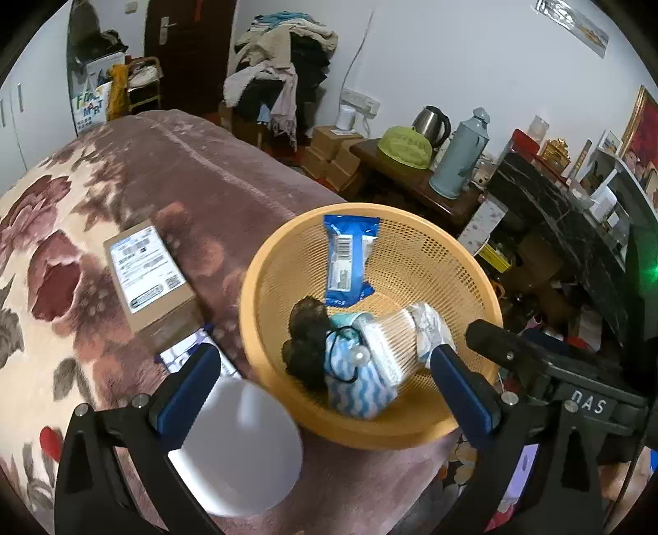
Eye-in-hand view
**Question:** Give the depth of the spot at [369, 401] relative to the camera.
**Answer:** 21.5 centimetres

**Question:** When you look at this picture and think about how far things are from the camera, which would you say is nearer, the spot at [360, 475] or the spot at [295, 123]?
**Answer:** the spot at [360, 475]

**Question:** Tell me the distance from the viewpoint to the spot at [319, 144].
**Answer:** 134.7 centimetres

